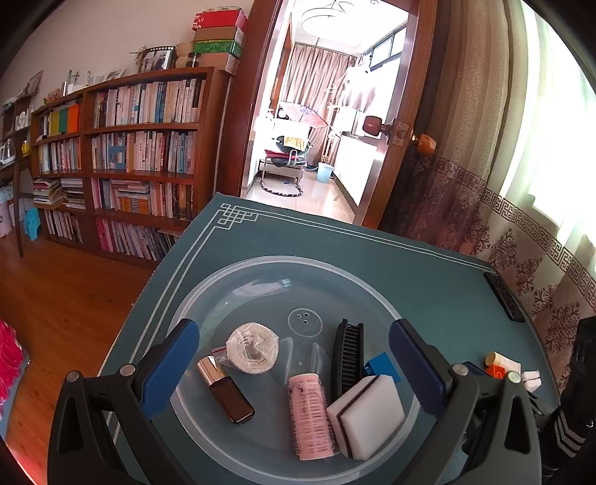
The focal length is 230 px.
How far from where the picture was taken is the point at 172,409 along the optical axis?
0.439 feet

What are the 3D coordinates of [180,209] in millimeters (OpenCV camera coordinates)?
(-575, -230, 1050)

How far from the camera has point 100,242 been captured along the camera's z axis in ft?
3.663

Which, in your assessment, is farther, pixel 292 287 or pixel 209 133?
pixel 209 133

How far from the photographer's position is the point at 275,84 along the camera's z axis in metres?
3.206

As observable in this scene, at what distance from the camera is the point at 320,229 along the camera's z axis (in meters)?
0.413

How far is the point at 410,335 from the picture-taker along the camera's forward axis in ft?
0.289

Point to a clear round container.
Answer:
[283,284]

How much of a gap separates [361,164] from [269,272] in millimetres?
2988

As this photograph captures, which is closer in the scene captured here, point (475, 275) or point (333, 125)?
point (475, 275)

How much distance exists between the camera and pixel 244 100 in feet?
2.965

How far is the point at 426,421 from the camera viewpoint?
0.506 feet

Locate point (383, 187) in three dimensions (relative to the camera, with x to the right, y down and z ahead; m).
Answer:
(0.199, -0.150, 0.466)

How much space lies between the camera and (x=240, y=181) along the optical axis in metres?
1.158

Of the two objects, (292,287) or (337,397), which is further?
(292,287)

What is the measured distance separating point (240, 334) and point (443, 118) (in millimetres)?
805

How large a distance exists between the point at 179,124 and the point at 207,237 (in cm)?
80.7

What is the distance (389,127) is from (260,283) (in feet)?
1.431
